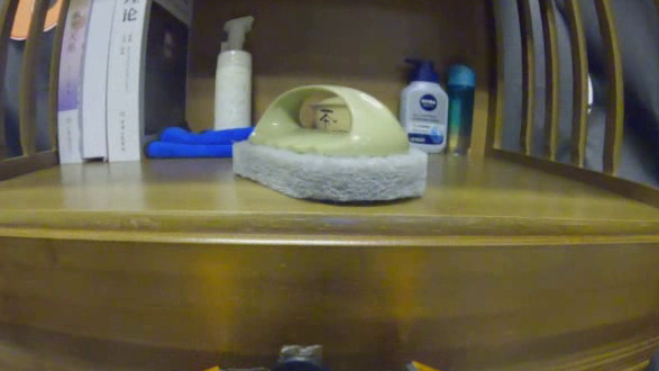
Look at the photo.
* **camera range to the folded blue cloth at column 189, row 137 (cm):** 33.0
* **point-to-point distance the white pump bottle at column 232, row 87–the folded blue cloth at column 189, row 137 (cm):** 11.7
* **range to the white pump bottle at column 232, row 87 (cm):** 41.0
